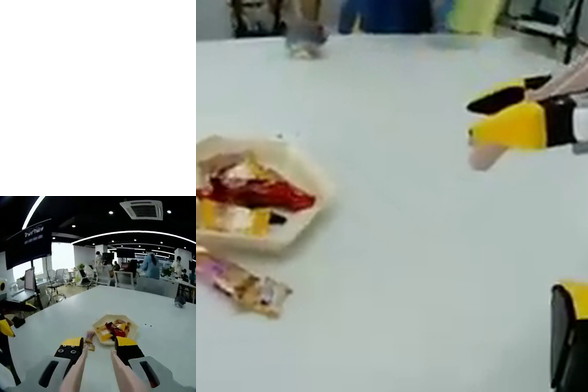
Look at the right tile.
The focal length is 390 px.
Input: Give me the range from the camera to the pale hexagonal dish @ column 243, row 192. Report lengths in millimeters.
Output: Depth: 416 mm.
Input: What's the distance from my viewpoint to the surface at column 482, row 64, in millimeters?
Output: Depth: 1342 mm.
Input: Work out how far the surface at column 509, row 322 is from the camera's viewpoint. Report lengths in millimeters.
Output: The depth is 385 mm.
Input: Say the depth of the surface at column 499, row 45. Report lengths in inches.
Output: Around 71.5 in.
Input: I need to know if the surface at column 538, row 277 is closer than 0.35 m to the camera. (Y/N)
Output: N
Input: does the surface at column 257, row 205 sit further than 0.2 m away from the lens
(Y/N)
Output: Y
